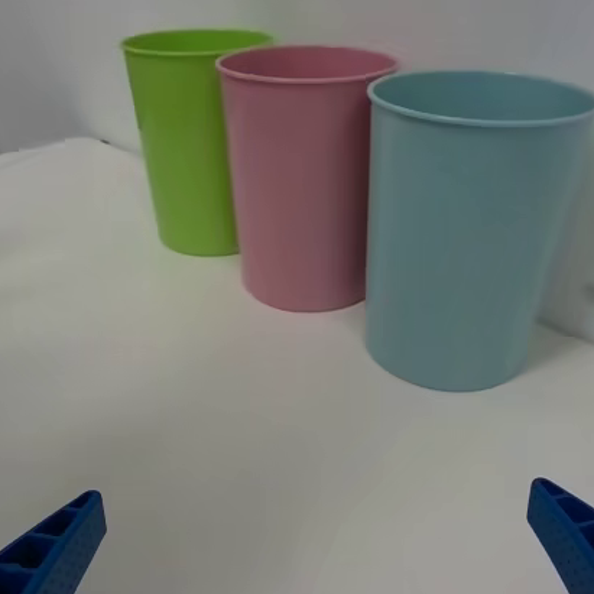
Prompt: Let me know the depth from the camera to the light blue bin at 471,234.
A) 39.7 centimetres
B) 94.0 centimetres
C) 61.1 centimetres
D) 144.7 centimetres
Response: A)

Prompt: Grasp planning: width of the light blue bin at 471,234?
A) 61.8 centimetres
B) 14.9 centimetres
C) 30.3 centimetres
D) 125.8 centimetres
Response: B)

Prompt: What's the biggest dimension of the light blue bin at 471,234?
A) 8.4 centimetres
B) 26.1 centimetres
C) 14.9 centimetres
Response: B)

